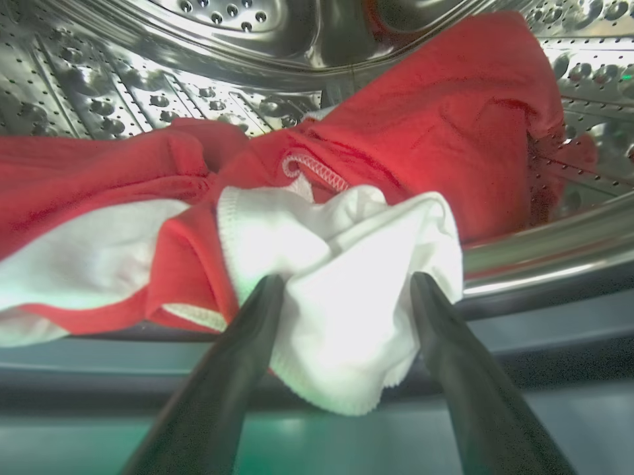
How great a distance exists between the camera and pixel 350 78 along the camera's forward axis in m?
0.313

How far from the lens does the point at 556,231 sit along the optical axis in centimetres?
9.9

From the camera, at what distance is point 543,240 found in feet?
0.328

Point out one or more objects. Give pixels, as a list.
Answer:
- clothes (438, 111)
- steel drum (122, 86)

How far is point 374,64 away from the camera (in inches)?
12.04

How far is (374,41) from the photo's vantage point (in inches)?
11.54

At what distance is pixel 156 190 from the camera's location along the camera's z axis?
0.424ft
